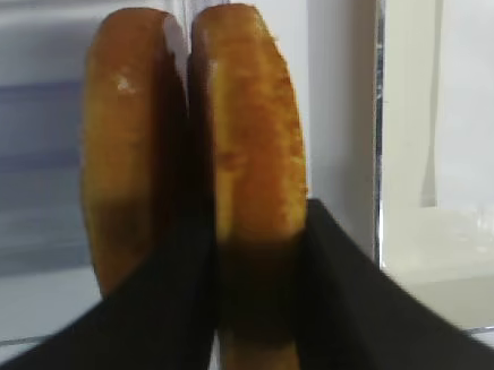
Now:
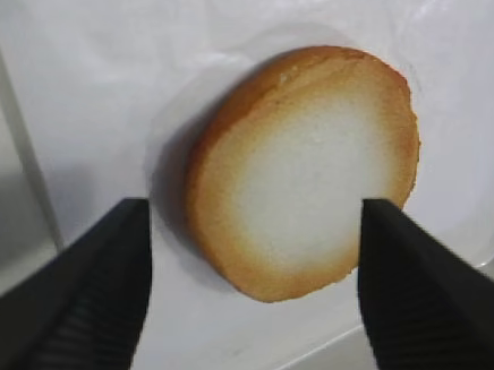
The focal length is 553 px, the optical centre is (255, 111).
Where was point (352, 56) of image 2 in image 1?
out of view
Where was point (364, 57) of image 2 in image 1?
out of view
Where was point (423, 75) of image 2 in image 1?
out of view
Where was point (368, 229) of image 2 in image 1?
on the gripper
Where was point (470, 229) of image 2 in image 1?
out of view
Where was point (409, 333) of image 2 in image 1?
on the gripper
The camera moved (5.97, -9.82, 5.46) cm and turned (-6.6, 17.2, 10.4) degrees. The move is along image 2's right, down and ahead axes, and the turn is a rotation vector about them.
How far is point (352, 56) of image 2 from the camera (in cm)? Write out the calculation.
Match in image 1: out of view, so can't triangulate
Estimated depth ≈ 19.4 cm
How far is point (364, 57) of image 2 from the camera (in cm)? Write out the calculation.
Match in image 1: out of view, so can't triangulate
Estimated depth ≈ 19.6 cm
